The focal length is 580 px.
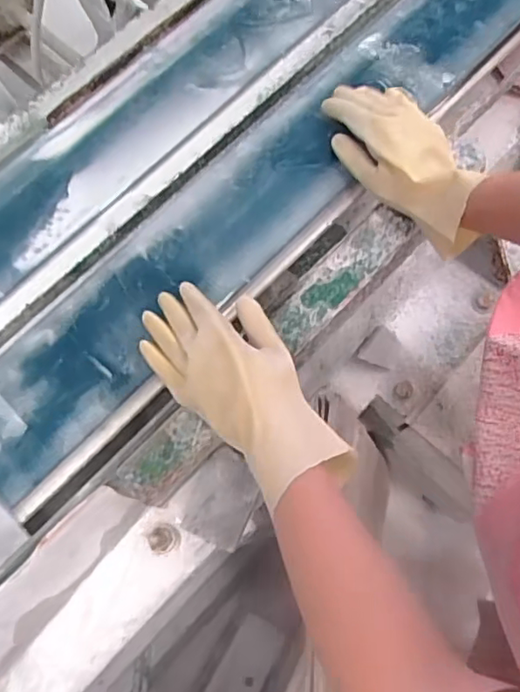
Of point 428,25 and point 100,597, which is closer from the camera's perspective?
point 100,597

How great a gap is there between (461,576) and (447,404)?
44.3cm

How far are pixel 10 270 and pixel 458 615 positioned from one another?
3.241ft

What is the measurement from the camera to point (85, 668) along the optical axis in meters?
0.52

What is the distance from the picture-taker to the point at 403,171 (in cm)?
48.5

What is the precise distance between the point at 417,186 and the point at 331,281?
0.11 meters

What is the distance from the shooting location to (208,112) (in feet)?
1.96

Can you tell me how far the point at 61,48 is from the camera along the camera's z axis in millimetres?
1187

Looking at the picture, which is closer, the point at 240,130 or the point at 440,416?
the point at 240,130

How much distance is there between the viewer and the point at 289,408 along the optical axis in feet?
1.33

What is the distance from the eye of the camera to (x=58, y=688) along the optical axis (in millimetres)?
518

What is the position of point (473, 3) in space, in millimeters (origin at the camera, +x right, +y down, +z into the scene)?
(234, -373, 602)

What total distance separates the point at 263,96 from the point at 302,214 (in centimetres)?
15.0

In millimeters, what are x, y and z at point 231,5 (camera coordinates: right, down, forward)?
(-27, -371, 628)

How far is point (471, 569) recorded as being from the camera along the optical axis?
1.08 m

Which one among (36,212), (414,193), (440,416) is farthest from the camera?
(440,416)

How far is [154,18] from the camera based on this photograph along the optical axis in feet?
2.07

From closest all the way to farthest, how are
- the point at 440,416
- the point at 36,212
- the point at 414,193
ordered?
the point at 414,193, the point at 36,212, the point at 440,416

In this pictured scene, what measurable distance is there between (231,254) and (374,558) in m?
0.31

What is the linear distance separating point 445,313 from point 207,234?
456 millimetres

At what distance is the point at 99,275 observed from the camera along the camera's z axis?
1.818ft

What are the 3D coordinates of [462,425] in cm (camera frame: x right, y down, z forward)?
(30.3, 11.5, 83.9)
